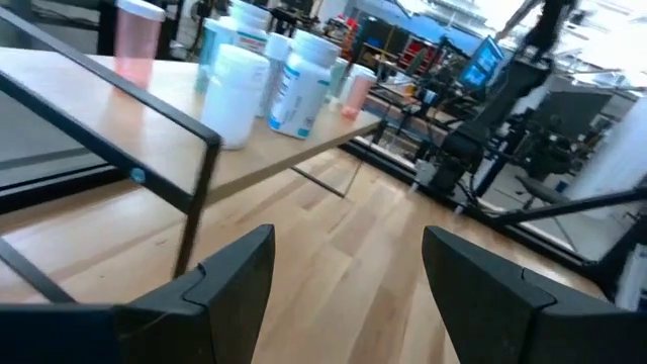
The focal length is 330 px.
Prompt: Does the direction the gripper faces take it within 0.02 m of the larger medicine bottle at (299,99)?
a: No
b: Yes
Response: a

